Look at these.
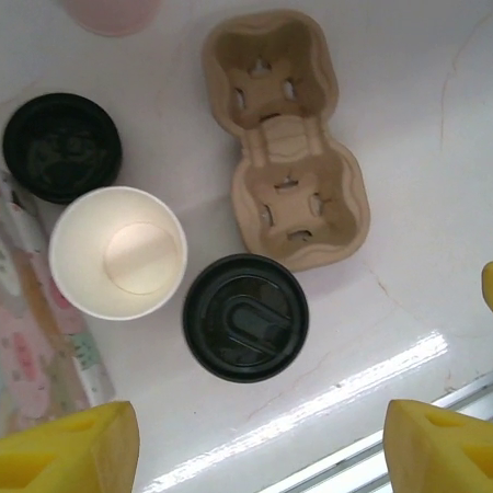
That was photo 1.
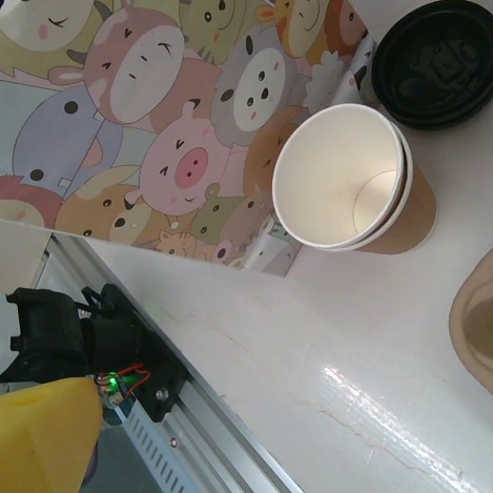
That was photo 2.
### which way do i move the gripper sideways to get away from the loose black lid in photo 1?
right

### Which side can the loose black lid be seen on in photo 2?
right

